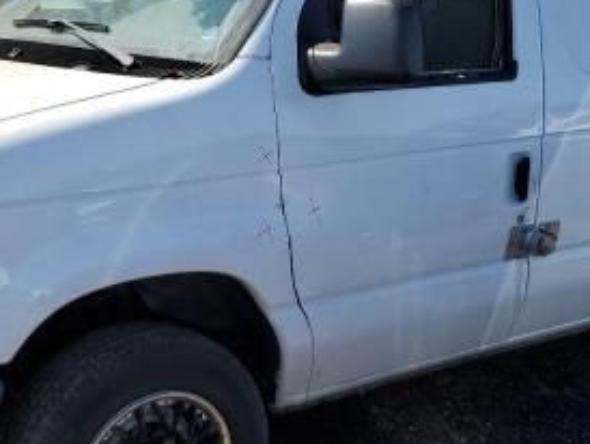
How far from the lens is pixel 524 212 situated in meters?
3.88

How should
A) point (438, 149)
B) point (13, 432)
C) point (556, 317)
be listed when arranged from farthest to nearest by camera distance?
point (556, 317) > point (438, 149) > point (13, 432)

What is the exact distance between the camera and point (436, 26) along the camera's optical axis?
3797mm

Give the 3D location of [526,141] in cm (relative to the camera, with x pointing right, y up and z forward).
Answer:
(81, 28, 383)

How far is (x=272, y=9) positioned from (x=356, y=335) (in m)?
1.06

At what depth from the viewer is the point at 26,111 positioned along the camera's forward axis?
9.34 feet

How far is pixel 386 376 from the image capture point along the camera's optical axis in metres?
3.71

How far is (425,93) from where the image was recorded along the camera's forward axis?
3.54 metres

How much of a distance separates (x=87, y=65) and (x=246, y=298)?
0.84m

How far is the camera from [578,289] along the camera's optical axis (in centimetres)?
421

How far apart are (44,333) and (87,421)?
0.30 meters

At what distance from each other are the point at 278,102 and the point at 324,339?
768 millimetres

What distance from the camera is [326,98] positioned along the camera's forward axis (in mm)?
3280

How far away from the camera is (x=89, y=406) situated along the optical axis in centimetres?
291

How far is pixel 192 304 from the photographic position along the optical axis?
3315mm

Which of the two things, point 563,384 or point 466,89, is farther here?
point 563,384

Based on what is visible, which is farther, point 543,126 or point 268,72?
point 543,126

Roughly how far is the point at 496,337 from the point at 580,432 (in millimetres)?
891

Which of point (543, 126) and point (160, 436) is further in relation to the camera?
point (543, 126)

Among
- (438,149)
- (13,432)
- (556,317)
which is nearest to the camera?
(13,432)

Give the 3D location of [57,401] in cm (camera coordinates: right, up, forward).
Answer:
(-62, -47, 287)

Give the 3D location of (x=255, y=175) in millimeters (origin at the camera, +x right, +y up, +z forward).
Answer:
(-114, 133, 3143)

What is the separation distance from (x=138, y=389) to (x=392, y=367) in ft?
3.41
